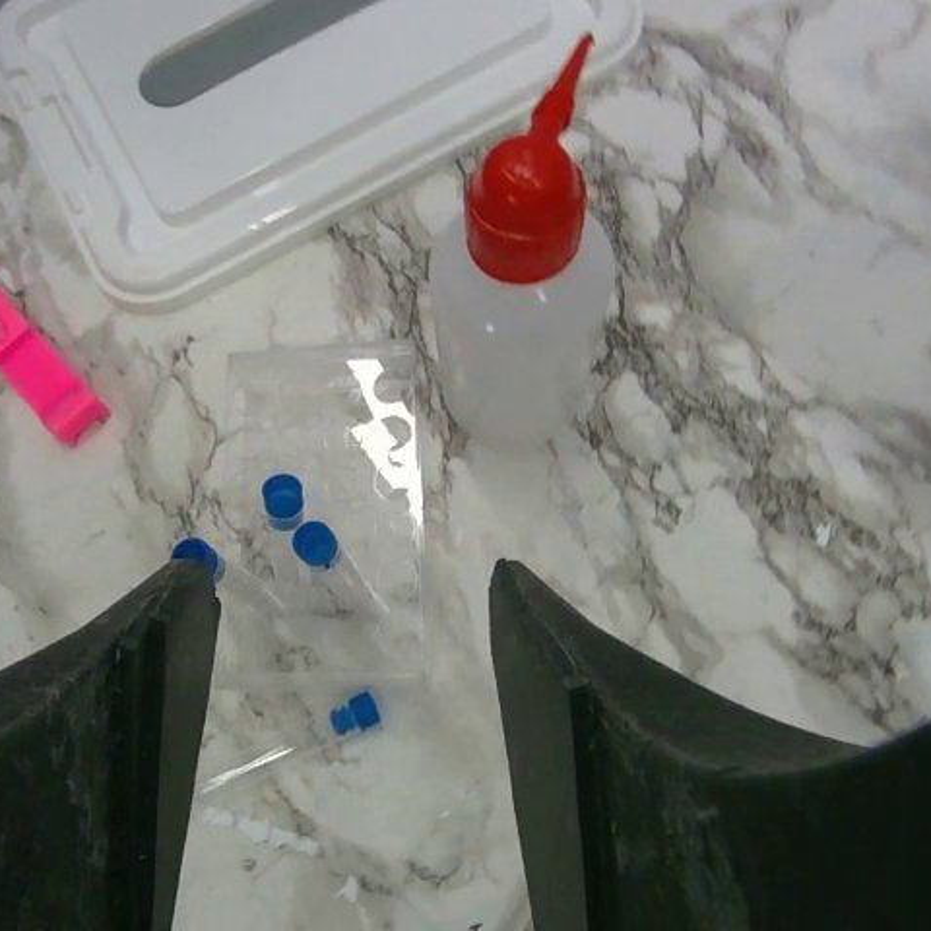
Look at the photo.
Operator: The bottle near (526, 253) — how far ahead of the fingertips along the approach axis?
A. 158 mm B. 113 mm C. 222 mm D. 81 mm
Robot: B.
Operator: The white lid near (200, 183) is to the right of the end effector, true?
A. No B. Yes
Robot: A.
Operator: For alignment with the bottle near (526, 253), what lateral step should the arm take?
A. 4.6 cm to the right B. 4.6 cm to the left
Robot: A.
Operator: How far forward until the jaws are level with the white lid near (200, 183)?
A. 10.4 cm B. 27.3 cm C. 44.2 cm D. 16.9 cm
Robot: B.
